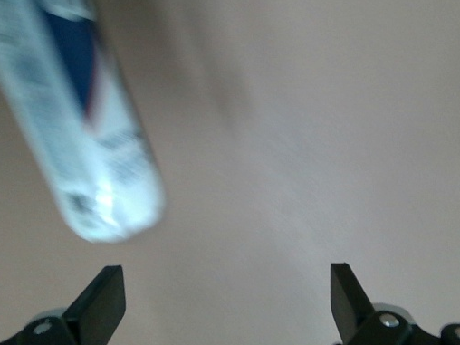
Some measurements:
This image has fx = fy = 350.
(1) Homework: in the wrist camera image, how far above or below the gripper axis is the can at (x=26, y=0)? Use cm.
Solution: 13.8 up
(2) Robot self-check: advance 3 centimeters in gripper direction; still short of the can at (x=26, y=0)? Write 1 for yes and 0 for no.
Solution: 1
(3) Do I correct left or right to get aligned with the can at (x=26, y=0)?
Solution: left
